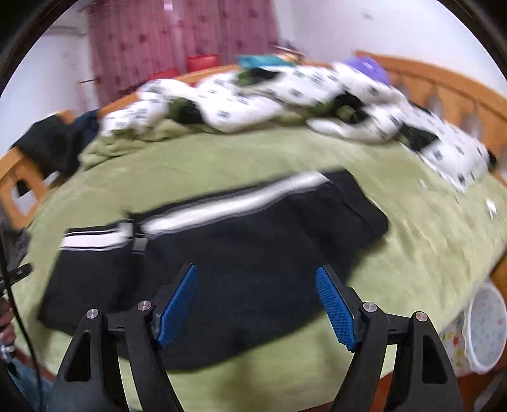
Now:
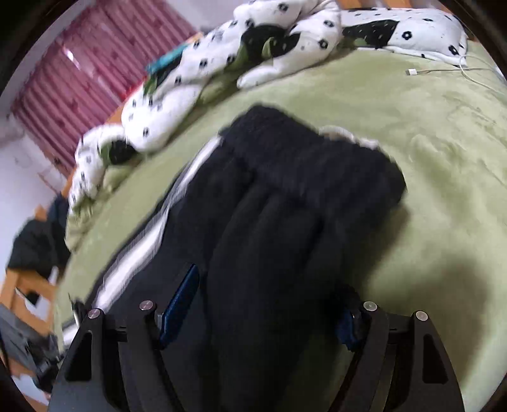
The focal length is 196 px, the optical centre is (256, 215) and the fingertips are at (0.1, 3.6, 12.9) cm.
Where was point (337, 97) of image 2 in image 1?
[376, 181]
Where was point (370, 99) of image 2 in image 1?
[391, 191]
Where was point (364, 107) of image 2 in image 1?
[387, 194]
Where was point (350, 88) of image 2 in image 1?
[384, 177]
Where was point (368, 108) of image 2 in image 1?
[388, 195]
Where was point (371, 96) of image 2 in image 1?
[393, 189]
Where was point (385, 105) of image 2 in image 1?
[397, 198]
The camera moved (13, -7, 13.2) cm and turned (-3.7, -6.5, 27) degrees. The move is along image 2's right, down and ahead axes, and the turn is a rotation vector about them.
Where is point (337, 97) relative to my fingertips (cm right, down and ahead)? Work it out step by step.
In image 1: (376, 181)
Lens distortion: too large to triangulate
Depth by eye ~ 19.6 cm
Right of the camera ~ 10.0 cm
Down from the camera ~ -14.7 cm
From the fingertips = (right, down, depth) - fingertips = (10.0, -14.7, 19.6) - (0.1, 3.6, 12.9) = (9.9, -18.3, 6.7) cm
Between the fingers? no
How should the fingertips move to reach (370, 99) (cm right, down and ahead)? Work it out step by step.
In image 1: (391, 191)
Lens distortion: too large to triangulate
Depth by eye ~ 16.1 cm
Right of the camera ~ 12.5 cm
Down from the camera ~ -12.8 cm
From the fingertips = (right, down, depth) - fingertips = (12.5, -12.8, 16.1) - (0.1, 3.6, 12.9) = (12.4, -16.4, 3.2) cm
Between the fingers? no
